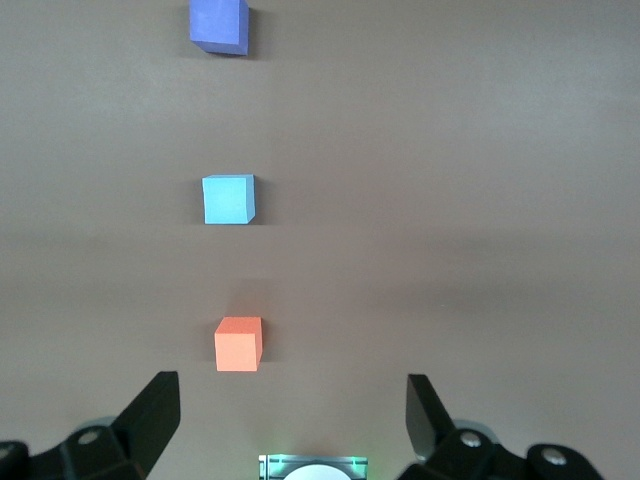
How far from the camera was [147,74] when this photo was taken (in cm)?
53.3

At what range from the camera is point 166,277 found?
60.8 cm

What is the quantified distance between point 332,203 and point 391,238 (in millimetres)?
106

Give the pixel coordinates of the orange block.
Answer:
(237, 343)

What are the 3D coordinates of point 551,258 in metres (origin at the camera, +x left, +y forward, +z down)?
(-0.361, 0.606, 0.027)

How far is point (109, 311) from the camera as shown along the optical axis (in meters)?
0.620

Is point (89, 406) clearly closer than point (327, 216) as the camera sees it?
No

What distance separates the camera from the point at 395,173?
0.571 metres

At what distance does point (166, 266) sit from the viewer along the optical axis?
23.74 inches

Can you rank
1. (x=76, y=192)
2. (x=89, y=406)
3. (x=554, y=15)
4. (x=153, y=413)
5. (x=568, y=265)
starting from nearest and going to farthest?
(x=153, y=413) → (x=554, y=15) → (x=76, y=192) → (x=568, y=265) → (x=89, y=406)

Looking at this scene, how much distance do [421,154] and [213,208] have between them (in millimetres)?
306

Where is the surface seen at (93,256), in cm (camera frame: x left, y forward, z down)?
(35.6, 59.7, 2.3)

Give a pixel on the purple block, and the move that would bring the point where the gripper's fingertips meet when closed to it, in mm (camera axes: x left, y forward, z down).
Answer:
(219, 25), offset (114, 302, -322)

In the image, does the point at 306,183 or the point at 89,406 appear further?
the point at 89,406

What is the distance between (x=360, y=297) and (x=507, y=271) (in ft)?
0.775

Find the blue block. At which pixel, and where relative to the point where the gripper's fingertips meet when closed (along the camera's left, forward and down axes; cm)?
(229, 198), offset (11.3, 35.2, -11.7)

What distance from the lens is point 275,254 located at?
600 mm

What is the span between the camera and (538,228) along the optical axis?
594 millimetres

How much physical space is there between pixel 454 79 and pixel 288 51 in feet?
0.769

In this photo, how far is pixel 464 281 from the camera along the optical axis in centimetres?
61.4
